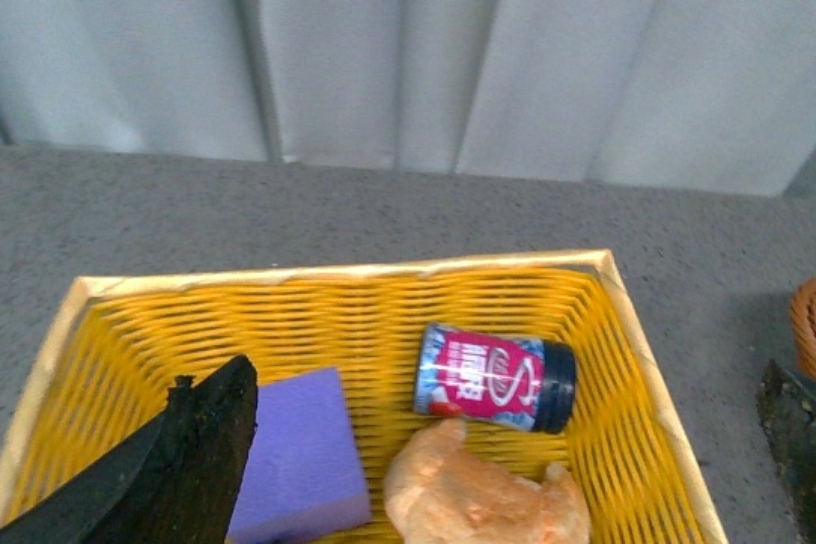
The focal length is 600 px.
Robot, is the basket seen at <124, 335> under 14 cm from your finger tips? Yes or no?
no
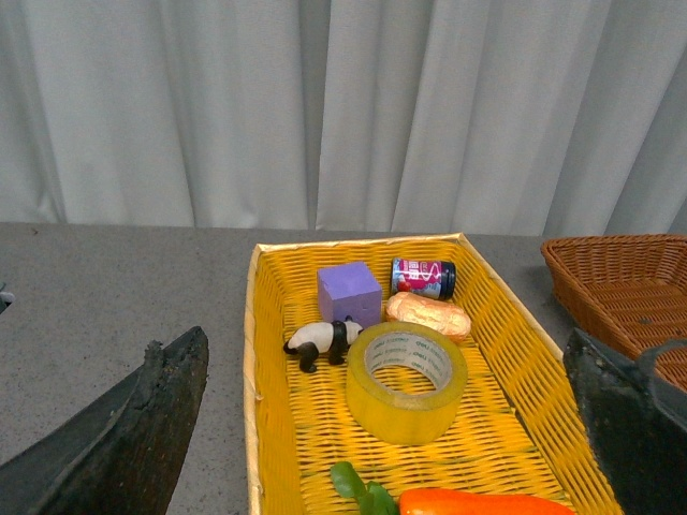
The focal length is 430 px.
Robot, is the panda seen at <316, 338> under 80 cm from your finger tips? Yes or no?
yes
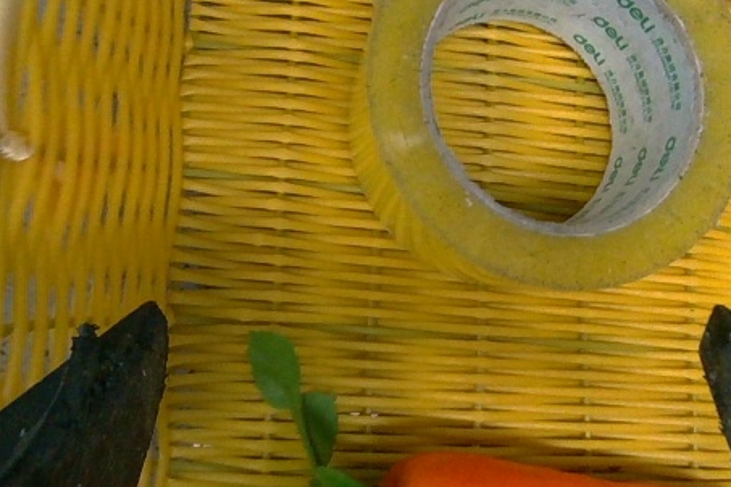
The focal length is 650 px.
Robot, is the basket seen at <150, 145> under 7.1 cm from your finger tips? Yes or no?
no
